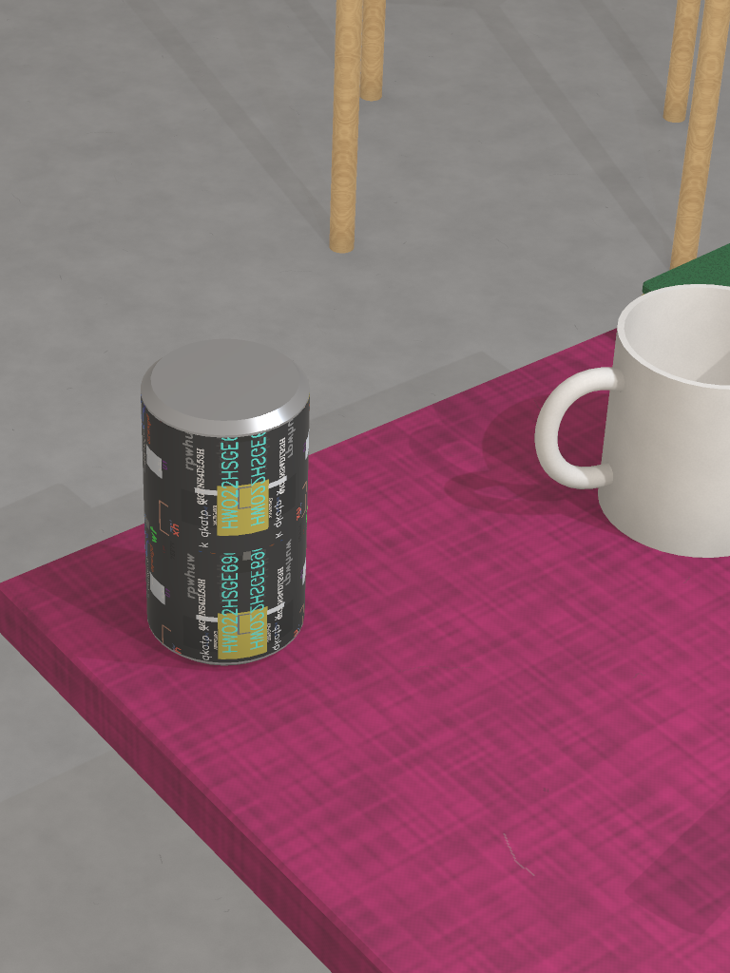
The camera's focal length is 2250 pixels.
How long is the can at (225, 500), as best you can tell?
roughly 13.3 centimeters
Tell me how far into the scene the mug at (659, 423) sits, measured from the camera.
roughly 96.4 centimeters
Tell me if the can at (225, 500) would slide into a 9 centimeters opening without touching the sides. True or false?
true
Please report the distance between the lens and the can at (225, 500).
roughly 87.2 centimeters
